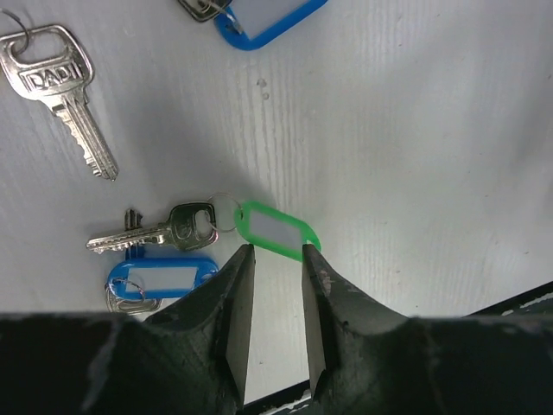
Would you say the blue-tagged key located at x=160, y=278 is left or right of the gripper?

Left, as far as I can tell.

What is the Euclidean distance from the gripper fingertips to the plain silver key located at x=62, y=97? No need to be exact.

Approximately 10 cm.

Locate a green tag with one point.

x=276, y=228

